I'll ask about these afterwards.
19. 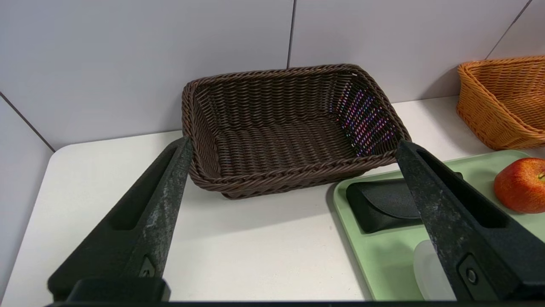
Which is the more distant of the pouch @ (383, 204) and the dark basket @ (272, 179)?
the pouch
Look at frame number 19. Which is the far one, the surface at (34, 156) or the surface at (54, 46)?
the surface at (34, 156)
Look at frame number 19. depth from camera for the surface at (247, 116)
47.3 centimeters
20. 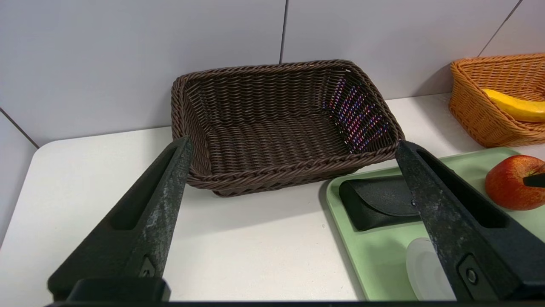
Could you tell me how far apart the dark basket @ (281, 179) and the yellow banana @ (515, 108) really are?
48.9 centimeters
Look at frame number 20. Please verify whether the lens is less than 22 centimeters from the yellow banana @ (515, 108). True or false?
false
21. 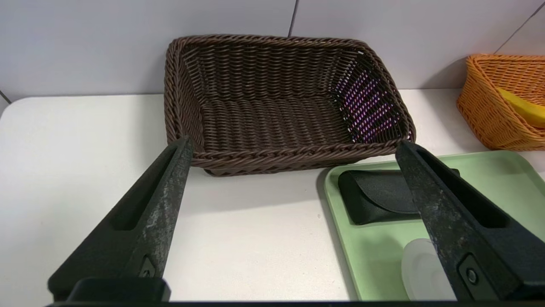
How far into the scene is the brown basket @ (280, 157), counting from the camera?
29.0 centimeters
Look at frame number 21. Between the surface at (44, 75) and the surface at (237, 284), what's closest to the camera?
the surface at (237, 284)
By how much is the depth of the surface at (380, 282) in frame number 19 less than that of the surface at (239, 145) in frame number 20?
10.7 centimeters
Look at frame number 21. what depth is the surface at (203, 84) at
40.7 centimeters
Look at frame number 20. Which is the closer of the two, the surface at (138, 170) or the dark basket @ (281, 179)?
the dark basket @ (281, 179)
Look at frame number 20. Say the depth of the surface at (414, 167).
10.7 centimeters
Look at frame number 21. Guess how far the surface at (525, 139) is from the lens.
41.4 centimeters
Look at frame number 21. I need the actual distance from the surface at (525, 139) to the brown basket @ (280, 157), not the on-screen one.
39.7 centimeters
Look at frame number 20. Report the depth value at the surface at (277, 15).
37.5 centimeters
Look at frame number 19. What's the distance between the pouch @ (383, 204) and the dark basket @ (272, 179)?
16.7 centimeters
